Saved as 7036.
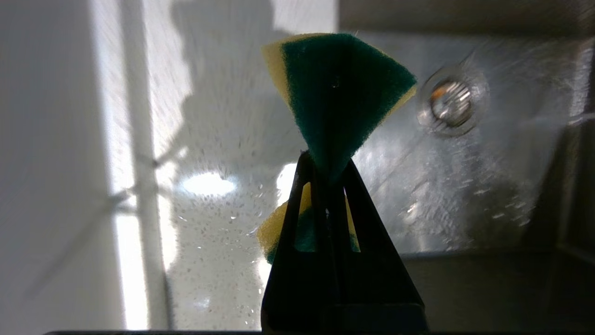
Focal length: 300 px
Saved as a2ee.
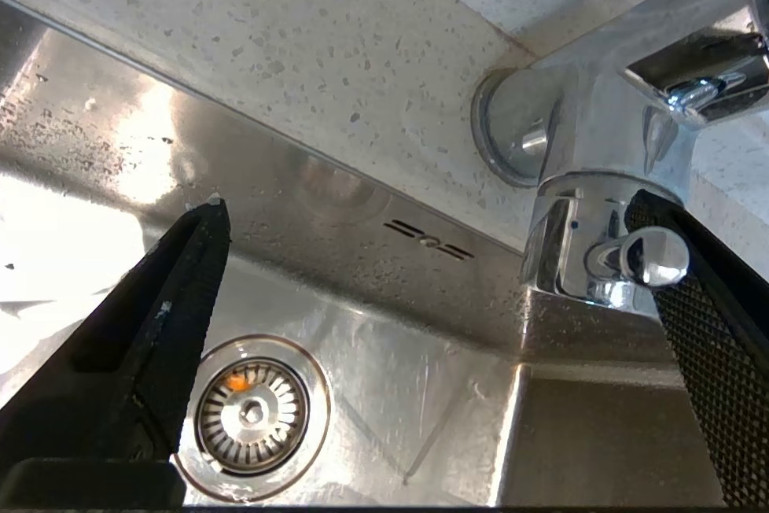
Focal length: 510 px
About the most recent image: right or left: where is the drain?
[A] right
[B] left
B
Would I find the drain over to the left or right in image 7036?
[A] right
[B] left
A
